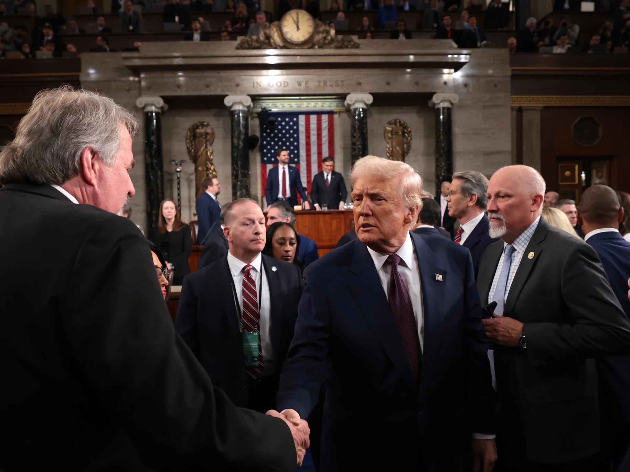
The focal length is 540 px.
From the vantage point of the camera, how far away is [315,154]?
42.4 ft

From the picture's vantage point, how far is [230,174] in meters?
13.1

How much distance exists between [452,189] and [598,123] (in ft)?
37.6

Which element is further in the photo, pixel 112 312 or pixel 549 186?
pixel 549 186

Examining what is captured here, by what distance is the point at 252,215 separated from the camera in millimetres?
3439

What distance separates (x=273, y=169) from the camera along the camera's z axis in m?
11.4

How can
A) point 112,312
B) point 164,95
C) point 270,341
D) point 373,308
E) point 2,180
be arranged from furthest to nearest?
point 164,95, point 270,341, point 373,308, point 2,180, point 112,312

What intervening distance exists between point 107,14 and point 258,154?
5.87 meters

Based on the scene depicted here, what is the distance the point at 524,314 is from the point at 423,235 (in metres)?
0.56

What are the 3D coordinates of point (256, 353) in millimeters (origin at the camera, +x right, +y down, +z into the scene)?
(-346, 690, 3157)

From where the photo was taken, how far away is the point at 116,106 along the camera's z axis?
4.74ft

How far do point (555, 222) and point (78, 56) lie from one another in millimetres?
12344

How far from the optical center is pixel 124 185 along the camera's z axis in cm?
141

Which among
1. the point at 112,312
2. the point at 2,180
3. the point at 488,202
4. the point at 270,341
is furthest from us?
the point at 270,341

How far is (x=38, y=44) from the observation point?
44.2 ft

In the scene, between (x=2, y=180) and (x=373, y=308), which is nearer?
(x=2, y=180)

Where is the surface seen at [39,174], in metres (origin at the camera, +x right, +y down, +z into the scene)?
(-0.64, -0.14, 1.25)

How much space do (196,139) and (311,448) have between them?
1045 centimetres

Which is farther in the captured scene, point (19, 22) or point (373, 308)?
point (19, 22)

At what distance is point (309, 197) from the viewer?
39.5 feet

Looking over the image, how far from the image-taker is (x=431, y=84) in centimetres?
1240

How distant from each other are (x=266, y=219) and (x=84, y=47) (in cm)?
827

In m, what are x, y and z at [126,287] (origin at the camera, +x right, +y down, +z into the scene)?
(-0.39, 0.11, 1.10)
